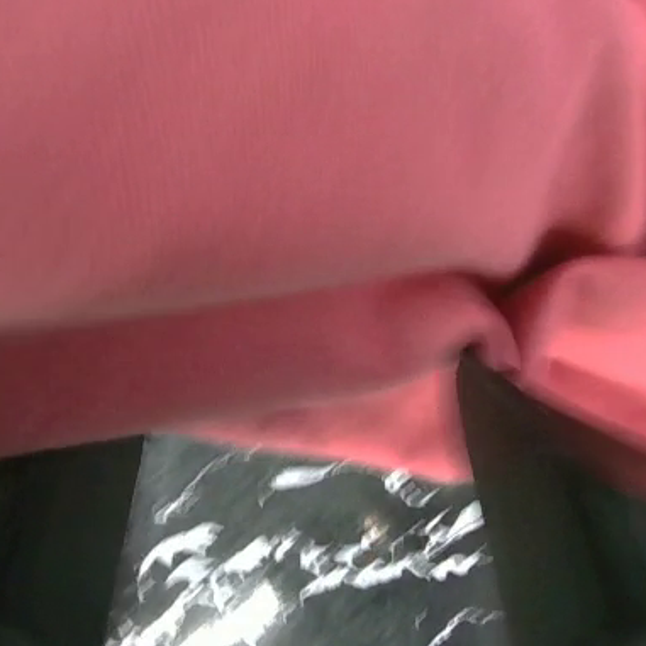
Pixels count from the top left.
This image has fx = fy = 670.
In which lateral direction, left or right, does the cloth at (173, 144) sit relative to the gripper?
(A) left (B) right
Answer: A
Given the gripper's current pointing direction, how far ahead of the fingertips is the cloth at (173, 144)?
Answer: 0.5 inches.
